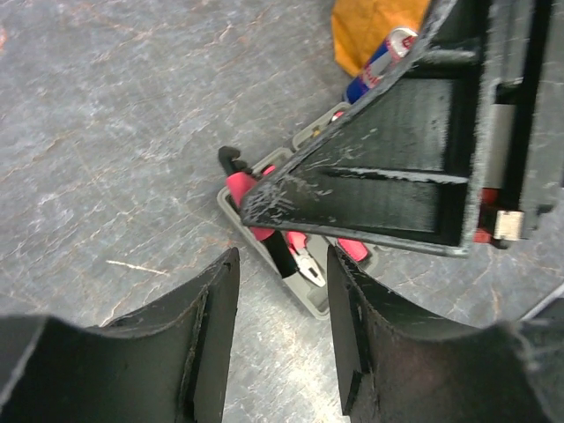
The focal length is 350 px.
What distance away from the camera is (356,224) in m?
0.13

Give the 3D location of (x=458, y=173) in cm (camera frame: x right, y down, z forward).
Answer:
(5.5, -1.3, 11.0)

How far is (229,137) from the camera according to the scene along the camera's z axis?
0.47 meters

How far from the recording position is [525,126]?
0.340 ft

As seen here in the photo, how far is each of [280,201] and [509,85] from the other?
81mm

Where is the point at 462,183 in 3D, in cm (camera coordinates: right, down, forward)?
(5.4, -0.9, 10.7)

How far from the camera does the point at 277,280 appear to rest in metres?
0.43

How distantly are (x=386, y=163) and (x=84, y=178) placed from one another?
1.265 feet

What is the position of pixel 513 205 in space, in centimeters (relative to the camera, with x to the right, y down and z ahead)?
(7.1, -0.2, 10.8)

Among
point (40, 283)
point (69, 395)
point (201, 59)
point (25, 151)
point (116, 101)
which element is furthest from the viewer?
point (201, 59)

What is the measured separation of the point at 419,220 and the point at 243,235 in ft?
1.09

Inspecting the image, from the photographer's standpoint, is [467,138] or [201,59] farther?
[201,59]

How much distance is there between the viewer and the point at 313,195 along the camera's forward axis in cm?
12.8

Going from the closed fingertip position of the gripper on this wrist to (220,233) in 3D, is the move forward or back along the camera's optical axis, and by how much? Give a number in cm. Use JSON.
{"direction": "forward", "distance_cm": 27.9}

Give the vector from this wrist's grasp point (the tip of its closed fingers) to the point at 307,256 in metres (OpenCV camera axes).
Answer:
(0.028, 0.035, 0.284)

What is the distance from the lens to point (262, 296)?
1.391 feet

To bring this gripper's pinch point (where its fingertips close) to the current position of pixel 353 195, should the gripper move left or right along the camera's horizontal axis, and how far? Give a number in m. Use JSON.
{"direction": "right", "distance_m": 0.026}

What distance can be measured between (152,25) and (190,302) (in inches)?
19.78

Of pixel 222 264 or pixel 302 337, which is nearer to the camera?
pixel 222 264

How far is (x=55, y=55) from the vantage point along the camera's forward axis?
1.379 feet

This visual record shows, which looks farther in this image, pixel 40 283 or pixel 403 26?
pixel 403 26

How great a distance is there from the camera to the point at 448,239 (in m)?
0.11

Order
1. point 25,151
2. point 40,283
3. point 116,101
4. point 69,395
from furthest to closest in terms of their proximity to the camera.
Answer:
point 116,101
point 25,151
point 40,283
point 69,395

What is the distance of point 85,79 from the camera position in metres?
0.42

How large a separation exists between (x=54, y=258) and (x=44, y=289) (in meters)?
0.03

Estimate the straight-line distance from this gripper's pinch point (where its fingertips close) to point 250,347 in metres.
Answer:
0.29

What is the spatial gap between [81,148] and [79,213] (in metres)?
0.08
